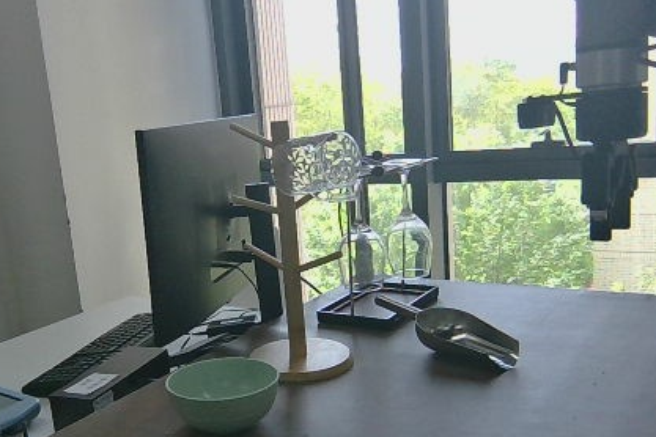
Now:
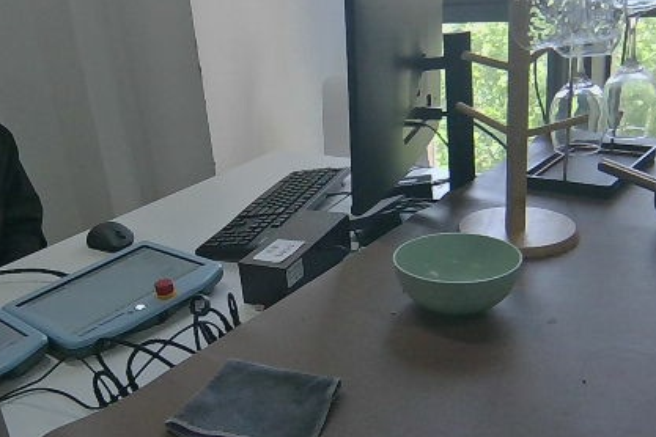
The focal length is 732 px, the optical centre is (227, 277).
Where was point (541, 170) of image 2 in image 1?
[338, 307]
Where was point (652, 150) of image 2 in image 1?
[433, 289]
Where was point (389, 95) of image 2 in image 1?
[191, 238]
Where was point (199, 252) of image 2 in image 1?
[24, 389]
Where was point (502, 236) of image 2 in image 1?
[284, 362]
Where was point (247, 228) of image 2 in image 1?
[77, 366]
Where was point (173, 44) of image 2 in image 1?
[43, 198]
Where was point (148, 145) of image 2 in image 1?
[19, 293]
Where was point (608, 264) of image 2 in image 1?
[369, 386]
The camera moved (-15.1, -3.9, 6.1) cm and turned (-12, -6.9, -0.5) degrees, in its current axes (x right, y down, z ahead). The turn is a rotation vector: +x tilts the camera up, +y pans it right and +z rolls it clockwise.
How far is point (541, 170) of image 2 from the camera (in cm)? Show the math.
Same point in image 1: (338, 307)
Lens distortion: small
With the camera's turn undone = (338, 307) rotated by (12, 6.9, 0.5) degrees = (433, 152)
Disparity in x = 433 - 541 = -108 px
Pixels from centre = 433 - 227 = 206 px
Depth = (focal length * move right - pixels from centre * move ahead) / disparity = (732 * (-15.1) - 206 * 6.1) / (-108) = (-11053.2 - 1256.6) / (-108) = -12309.8 / (-108) = 114.0 cm
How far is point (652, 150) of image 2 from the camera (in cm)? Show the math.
Same point in image 1: (433, 289)
Lens distortion: small
With the camera's turn undone = (433, 289) rotated by (12, 6.9, 0.5) degrees = (538, 133)
Disparity in x = 538 - 652 = -114 px
Pixels from centre = 538 - 227 = 311 px
Depth = (focal length * move right - pixels from centre * move ahead) / disparity = (732 * (-15.1) - 311 * 6.1) / (-114) = (-11053.2 - 1897.1) / (-114) = -12950.3 / (-114) = 113.6 cm
